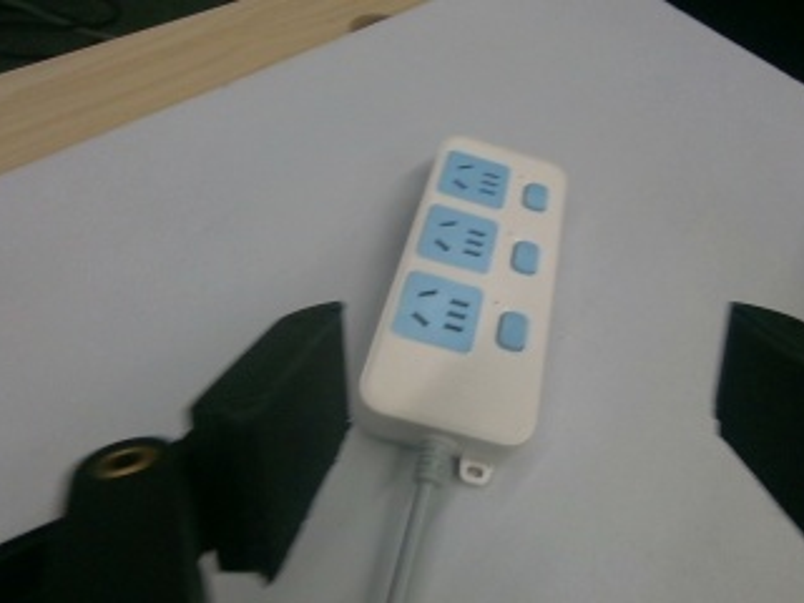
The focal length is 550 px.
narrower than 0.03 metres, the power strip?
Nope
distance camera the power strip
[metres]
About 0.220 metres.
